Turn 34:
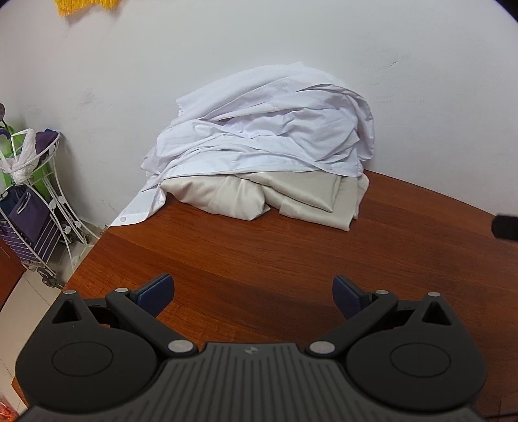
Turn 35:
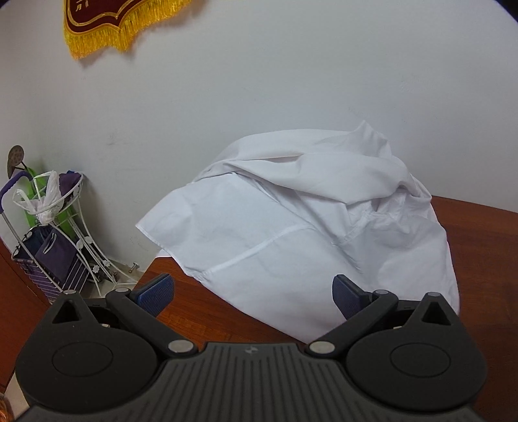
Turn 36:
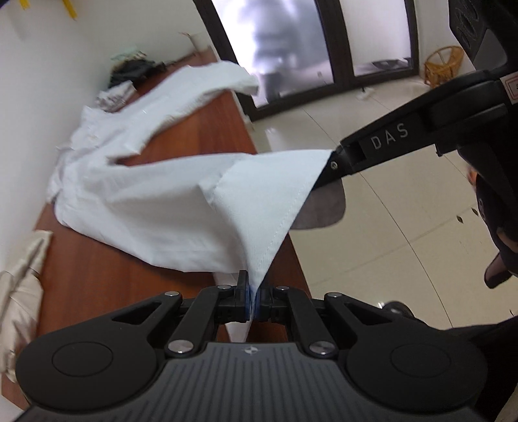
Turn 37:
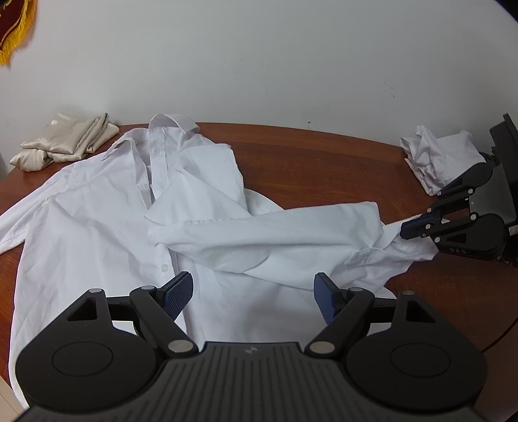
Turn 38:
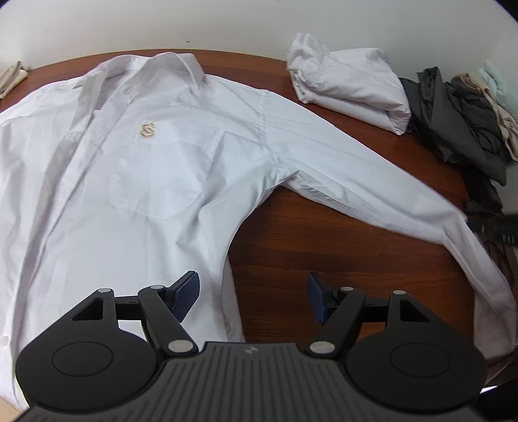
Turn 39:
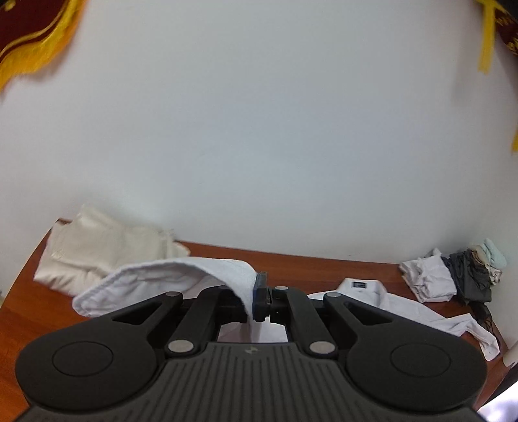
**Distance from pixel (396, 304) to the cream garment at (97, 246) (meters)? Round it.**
0.86

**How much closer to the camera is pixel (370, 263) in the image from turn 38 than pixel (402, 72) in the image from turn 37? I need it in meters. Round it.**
0.17

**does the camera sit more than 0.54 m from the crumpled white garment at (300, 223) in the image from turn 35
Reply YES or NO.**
NO

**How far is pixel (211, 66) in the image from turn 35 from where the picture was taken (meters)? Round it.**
0.53

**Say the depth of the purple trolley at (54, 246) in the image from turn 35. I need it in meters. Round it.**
1.03

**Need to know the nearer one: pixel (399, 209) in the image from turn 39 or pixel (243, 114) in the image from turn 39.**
pixel (243, 114) in the image from turn 39

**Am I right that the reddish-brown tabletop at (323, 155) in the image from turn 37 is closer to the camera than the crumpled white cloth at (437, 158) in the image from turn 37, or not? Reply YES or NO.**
NO

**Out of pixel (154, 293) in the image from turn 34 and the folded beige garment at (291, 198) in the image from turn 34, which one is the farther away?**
folded beige garment at (291, 198) in the image from turn 34

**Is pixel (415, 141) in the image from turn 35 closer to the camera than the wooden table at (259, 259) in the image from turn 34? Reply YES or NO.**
NO

